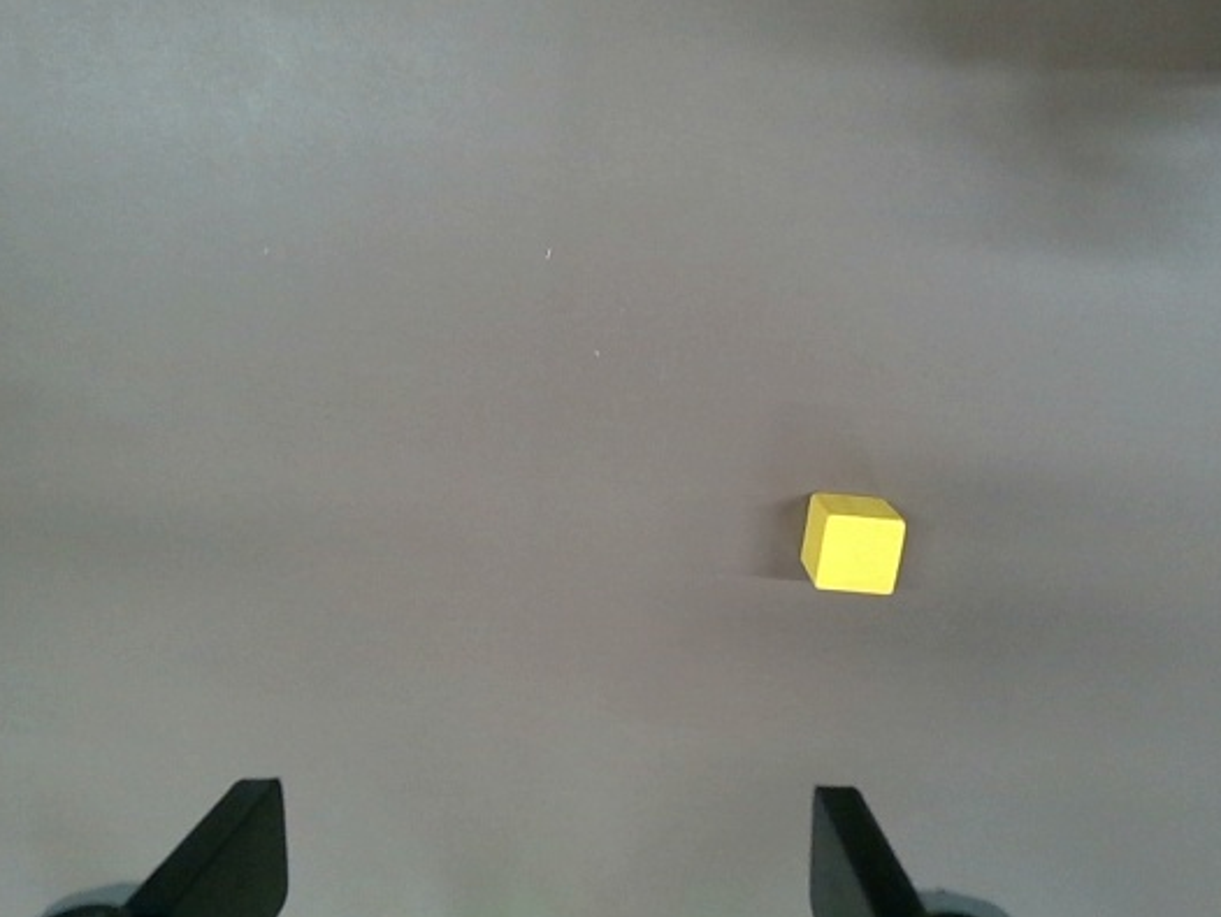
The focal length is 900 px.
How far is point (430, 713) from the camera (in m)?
0.64
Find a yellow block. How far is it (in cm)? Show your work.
Position in the image: (855, 535)
Endpoints: (847, 589), (859, 497)
Size in pixels = √((859 − 847)² + (589 − 497)²) = 93 px
Real size ≈ 5.9 cm
Depth = focal length × real size / size in pixels = 900 × 5.9 / 93 = 57.1 cm
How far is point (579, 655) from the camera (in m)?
0.63
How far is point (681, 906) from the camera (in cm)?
68.2
